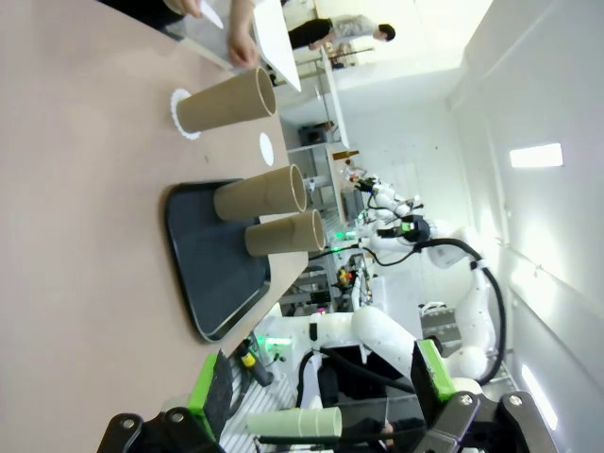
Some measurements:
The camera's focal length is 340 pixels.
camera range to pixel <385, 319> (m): 0.96
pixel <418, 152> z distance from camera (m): 5.11
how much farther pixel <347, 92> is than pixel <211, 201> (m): 3.29
